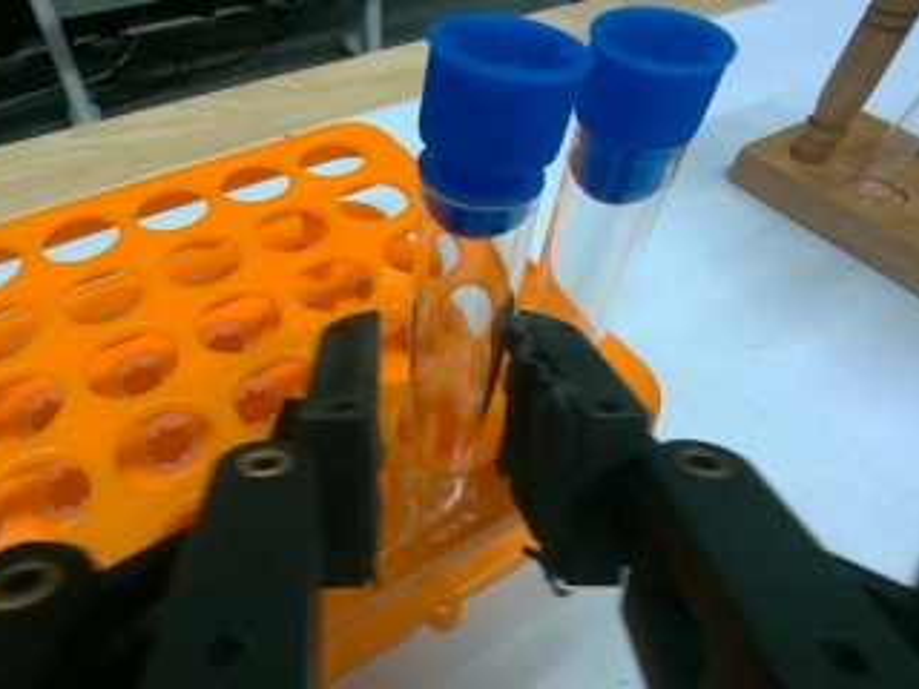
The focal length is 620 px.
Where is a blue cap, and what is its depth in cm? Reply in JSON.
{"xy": [501, 159], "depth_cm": 5.8}
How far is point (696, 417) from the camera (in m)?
0.172
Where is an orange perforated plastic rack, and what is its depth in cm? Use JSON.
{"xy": [30, 368], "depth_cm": 12.2}
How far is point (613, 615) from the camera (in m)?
0.136
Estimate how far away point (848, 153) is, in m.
0.233
